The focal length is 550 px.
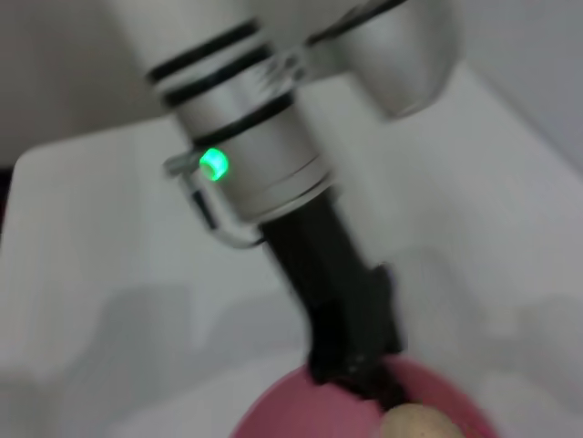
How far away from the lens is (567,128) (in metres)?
0.544

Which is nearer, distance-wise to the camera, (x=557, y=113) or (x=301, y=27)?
(x=557, y=113)

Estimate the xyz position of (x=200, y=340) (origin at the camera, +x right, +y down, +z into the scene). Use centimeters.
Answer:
(-8.6, 10.7, 49.3)

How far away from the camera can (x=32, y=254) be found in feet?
1.972

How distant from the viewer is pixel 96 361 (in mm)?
494

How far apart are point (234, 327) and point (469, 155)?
314 millimetres

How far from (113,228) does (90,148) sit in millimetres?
167

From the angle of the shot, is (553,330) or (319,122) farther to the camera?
(319,122)

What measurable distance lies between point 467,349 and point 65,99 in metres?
0.750

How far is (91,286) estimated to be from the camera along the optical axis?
0.557 metres

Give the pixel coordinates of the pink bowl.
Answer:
(291, 422)

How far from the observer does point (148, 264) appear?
569 millimetres

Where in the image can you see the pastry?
(418, 425)

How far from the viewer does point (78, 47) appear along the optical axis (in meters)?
0.843

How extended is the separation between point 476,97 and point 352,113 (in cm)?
15.0

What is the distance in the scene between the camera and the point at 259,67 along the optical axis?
264mm

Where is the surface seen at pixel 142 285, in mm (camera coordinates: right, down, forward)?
(-154, 64, 550)

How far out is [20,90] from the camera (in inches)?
34.92

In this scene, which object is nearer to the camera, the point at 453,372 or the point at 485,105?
the point at 453,372
